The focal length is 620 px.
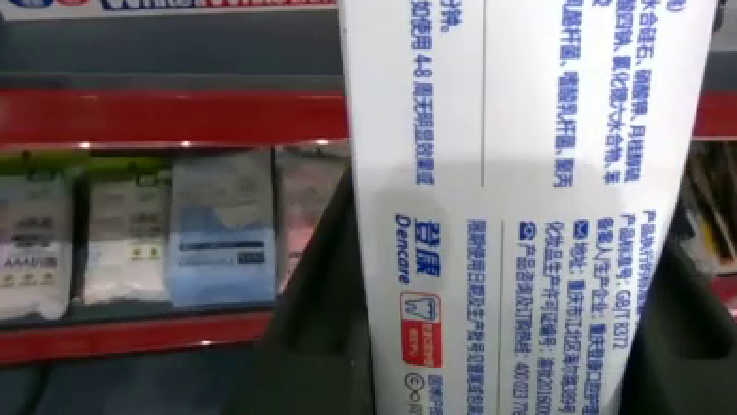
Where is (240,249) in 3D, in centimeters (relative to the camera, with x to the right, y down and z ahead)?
(-15.1, 5.2, 75.4)

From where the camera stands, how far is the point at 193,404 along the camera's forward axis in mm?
1108

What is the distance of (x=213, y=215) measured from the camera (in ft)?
2.53

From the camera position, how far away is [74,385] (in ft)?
3.62

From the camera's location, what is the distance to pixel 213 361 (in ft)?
3.69

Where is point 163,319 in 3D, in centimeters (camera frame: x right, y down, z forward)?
(-23.9, 13.3, 75.2)

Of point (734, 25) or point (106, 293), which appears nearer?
point (734, 25)

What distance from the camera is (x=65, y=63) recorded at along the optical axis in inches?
15.39

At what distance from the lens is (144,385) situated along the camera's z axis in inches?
43.76

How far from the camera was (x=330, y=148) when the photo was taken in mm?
857

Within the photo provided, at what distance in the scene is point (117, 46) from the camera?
0.40 meters

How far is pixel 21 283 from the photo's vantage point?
73.1cm

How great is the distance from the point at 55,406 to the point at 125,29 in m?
0.89

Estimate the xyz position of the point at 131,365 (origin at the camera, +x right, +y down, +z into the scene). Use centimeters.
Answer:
(-40.8, 27.5, 111.6)

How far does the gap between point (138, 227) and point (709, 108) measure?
0.64 meters

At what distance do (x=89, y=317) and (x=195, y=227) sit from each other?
153mm

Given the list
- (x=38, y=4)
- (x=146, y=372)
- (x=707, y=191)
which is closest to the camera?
(x=38, y=4)

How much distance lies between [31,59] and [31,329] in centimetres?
45.0

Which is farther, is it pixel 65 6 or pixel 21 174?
pixel 21 174

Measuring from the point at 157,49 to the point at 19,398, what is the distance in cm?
90.9

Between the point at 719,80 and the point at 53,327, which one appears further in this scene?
the point at 53,327

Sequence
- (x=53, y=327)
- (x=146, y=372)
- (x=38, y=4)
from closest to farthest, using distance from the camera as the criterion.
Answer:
(x=38, y=4)
(x=53, y=327)
(x=146, y=372)

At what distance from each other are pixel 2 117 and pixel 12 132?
0.036 feet
